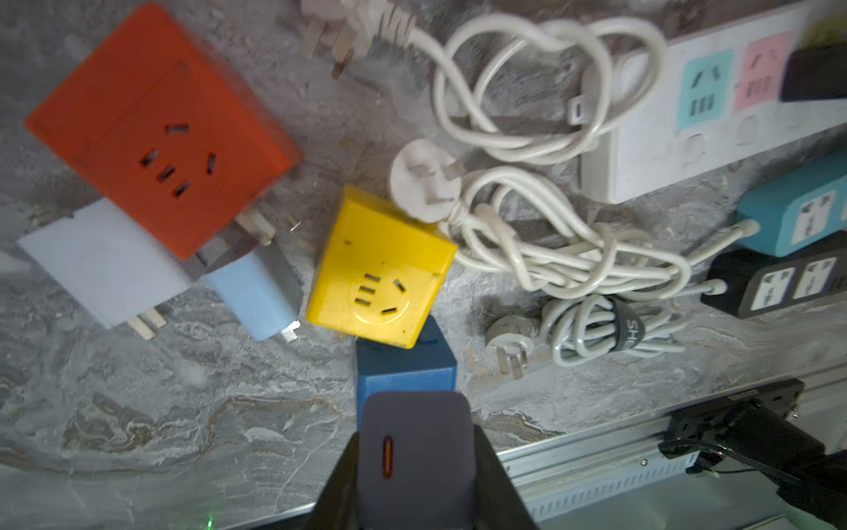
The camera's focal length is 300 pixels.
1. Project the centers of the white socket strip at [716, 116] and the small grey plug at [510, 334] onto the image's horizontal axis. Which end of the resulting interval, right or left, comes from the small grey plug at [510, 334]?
Left
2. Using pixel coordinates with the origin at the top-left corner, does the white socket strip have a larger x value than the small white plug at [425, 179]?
Yes
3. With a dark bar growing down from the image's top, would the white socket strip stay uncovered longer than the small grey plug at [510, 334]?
No
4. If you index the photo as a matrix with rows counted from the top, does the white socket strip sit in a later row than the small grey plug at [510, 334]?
No
